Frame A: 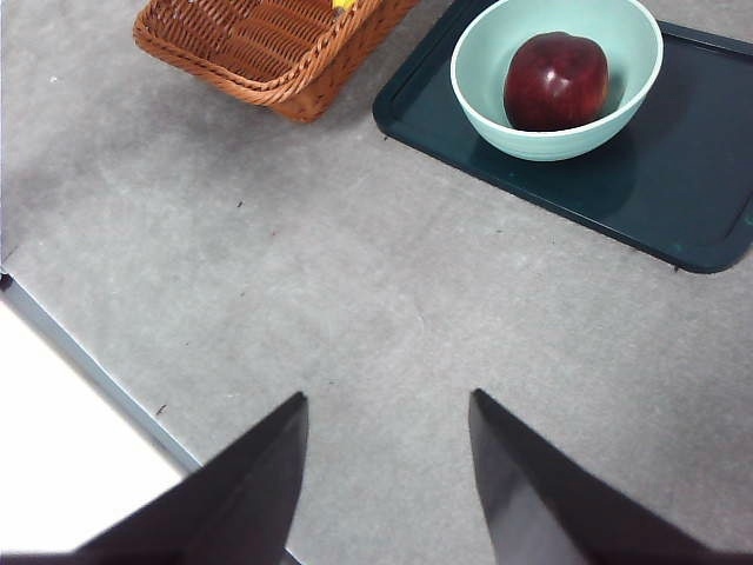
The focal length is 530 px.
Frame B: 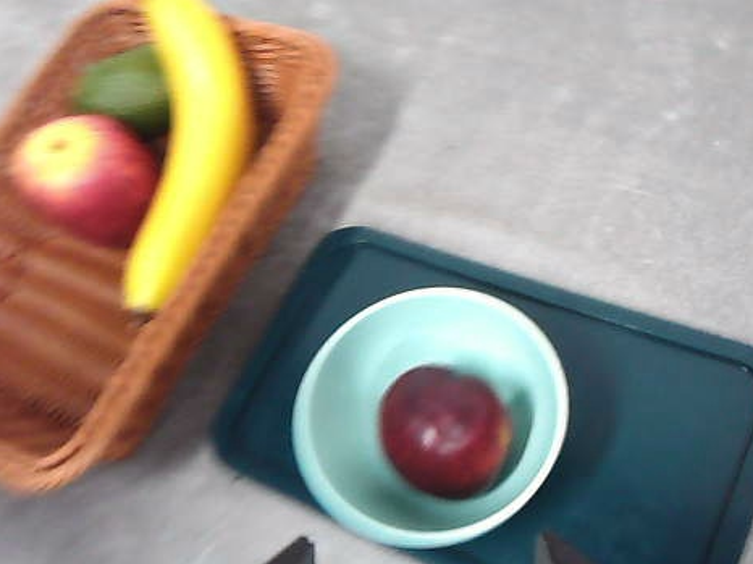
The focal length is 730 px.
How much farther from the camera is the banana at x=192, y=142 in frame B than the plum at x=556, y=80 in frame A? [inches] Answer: 3.9 inches
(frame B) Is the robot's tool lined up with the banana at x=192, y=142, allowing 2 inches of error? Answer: No
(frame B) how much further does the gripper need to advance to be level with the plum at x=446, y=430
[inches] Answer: About 7.1 inches
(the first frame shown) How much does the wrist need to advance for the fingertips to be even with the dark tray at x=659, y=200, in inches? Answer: About 8.3 inches
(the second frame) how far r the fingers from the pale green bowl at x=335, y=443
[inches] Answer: About 8.8 inches
